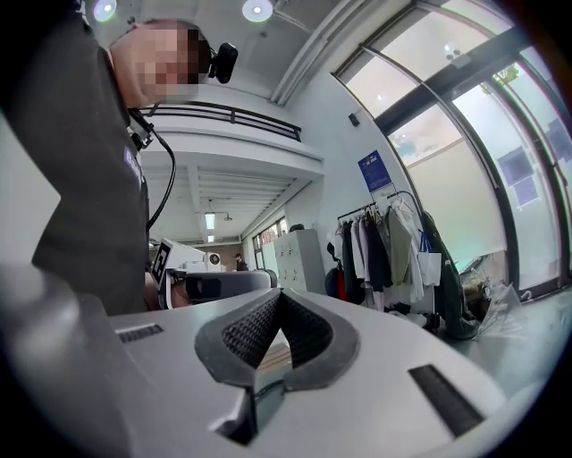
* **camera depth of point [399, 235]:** 0.9 m
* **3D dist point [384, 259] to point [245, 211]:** 3.5 m
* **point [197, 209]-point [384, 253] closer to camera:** point [384, 253]
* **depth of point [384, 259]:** 1.0 m
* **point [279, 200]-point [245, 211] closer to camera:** point [279, 200]
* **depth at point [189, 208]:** 2.9 m
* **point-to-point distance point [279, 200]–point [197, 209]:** 1.9 m
